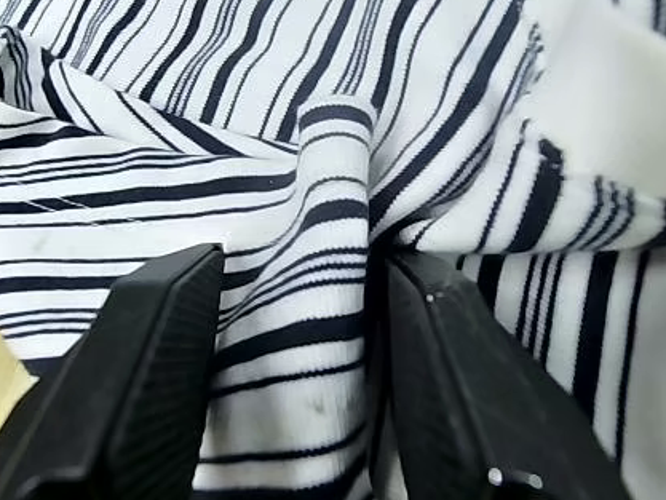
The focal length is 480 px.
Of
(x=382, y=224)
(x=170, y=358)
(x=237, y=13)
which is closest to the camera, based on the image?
(x=170, y=358)

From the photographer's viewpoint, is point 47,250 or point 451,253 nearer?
point 451,253

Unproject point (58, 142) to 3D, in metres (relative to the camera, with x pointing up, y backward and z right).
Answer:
(0.027, -0.120, -0.070)

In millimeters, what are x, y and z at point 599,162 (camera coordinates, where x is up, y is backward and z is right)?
(14, -81, 43)

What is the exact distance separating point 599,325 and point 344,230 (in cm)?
4.5

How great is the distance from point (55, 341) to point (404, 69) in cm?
9.9

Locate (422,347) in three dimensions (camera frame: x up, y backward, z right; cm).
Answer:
(-1.3, -6.6, 1.2)

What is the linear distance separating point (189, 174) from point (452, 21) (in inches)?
2.80

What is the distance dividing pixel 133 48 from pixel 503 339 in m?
0.124

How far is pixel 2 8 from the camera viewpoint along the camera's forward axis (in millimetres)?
157

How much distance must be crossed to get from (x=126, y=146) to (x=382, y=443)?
0.090 metres

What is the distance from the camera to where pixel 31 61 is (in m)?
0.124

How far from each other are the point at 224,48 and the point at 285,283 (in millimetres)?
74

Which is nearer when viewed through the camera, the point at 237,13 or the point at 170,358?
the point at 170,358

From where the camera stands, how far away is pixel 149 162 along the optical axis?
11.6 centimetres

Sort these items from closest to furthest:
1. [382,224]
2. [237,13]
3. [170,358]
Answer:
[170,358], [382,224], [237,13]

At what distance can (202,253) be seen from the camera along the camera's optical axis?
0.087 metres

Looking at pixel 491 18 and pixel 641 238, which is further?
pixel 491 18

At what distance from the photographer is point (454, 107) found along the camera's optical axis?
10.1cm

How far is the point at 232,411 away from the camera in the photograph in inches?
3.40

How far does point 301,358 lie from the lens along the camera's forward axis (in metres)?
0.082

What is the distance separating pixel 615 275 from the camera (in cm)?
8.2

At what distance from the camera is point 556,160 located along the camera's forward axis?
0.270 feet
